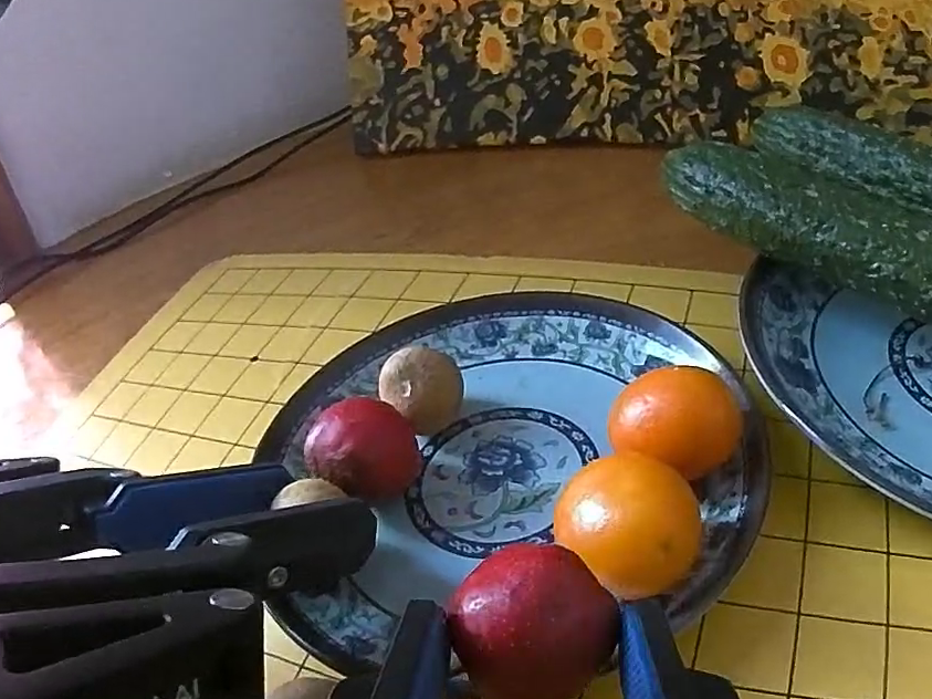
- Determine the physical width of the small red fruit at pixel (533, 627). Report lengths in millimeters. Number only.
= 28
- Which is at a greater distance from the camera, the small red fruit at pixel (533, 627) or the cucumber at pixel (852, 238)?
= cucumber
- How far is the cucumber at pixel (852, 238) located from the small red fruit at pixel (533, 627) in millimeters? Number only.
= 158
